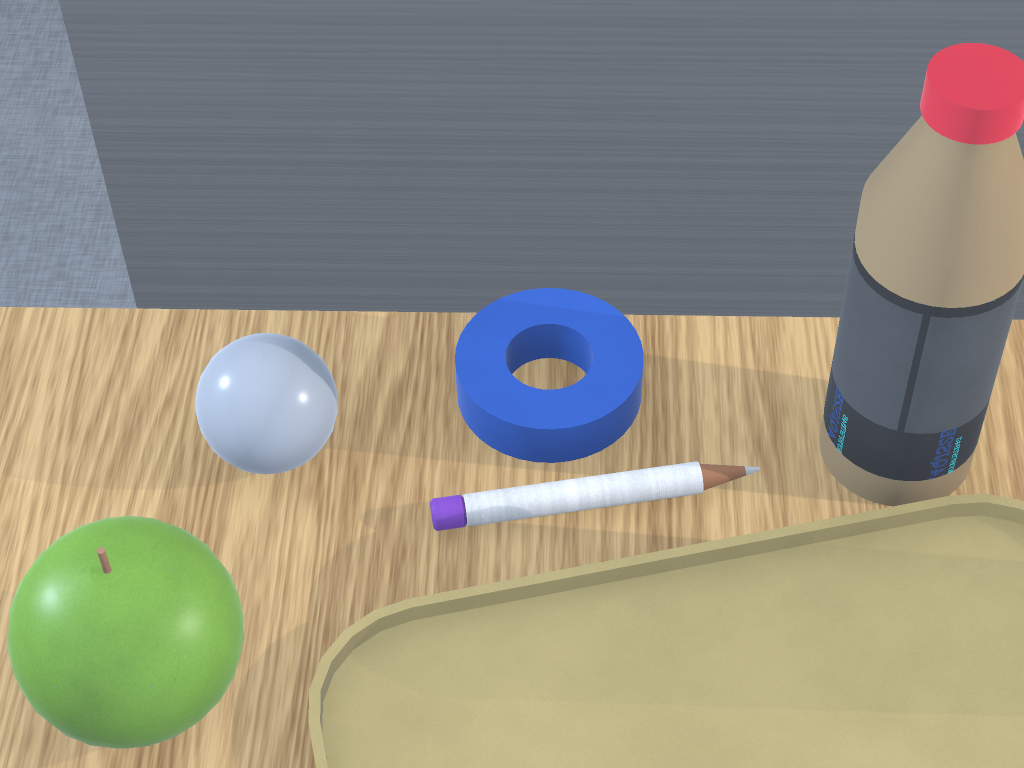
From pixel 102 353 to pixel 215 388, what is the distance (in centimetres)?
8.9

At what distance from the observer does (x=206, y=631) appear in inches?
21.51

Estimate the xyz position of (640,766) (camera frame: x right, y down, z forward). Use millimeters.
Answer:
(40, 120, 568)

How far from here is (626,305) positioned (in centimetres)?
113.8

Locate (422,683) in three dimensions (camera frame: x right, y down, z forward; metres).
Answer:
(-0.029, 0.097, 0.589)

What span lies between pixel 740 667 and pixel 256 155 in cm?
56.0

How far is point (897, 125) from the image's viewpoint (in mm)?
1019

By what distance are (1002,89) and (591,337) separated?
7.67 inches

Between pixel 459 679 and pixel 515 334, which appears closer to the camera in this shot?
pixel 459 679

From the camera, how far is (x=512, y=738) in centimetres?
57.5

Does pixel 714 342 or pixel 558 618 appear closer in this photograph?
pixel 558 618

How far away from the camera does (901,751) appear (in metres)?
0.57

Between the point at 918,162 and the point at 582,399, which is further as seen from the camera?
the point at 582,399

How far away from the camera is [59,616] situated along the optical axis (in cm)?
53.7

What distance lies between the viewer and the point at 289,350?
625mm

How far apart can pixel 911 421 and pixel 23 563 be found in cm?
30.6

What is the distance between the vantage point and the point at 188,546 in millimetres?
559
